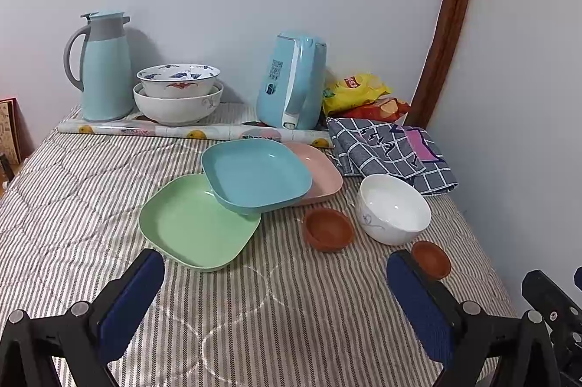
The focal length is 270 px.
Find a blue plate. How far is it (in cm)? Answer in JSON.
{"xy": [257, 173], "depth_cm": 39.3}
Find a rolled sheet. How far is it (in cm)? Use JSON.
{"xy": [194, 130], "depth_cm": 48.6}
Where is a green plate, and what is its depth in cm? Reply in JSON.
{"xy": [194, 221], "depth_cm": 34.2}
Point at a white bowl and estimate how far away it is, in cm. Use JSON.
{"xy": [393, 208], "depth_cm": 40.2}
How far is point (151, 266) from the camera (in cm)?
9.3
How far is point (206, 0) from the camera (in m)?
0.500
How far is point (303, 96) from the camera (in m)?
0.467
